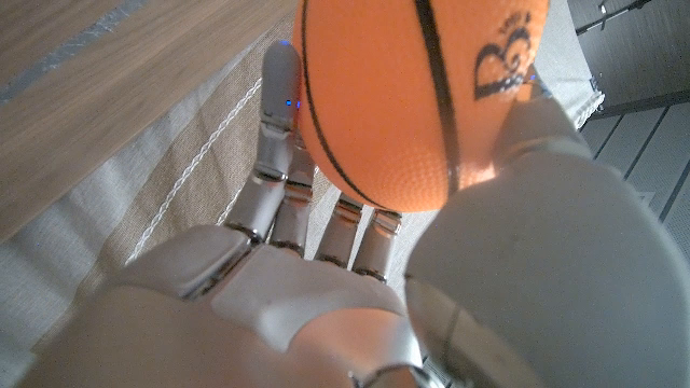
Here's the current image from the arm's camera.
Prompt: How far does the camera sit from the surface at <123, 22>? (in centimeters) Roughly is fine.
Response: 27cm.

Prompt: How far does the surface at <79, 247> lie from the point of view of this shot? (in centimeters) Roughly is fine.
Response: 45cm.

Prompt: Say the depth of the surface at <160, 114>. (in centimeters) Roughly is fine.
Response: 47cm.

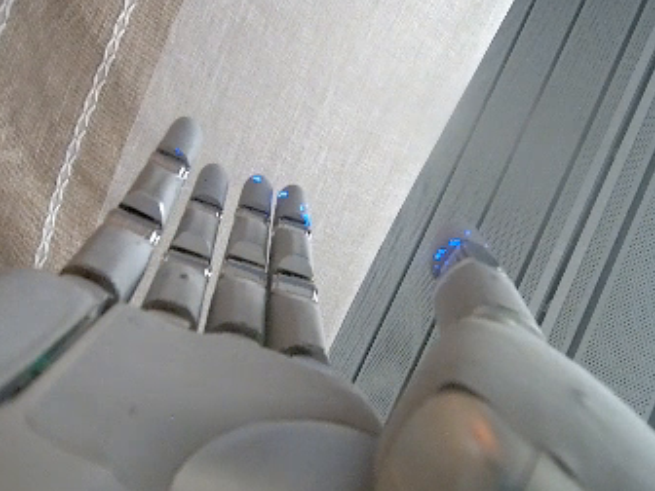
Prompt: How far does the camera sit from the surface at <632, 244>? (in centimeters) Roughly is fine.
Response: 126cm.

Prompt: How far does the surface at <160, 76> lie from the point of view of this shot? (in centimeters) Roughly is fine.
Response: 51cm.

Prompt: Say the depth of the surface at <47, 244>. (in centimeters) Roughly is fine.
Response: 49cm.

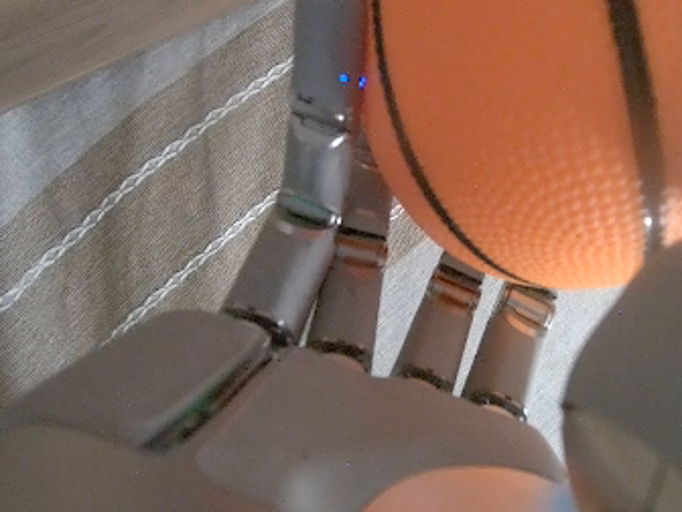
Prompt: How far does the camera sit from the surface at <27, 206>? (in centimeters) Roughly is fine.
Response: 60cm.

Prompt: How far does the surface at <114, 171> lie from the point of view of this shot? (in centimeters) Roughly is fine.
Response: 60cm.

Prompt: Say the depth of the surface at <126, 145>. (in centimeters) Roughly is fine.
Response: 60cm.

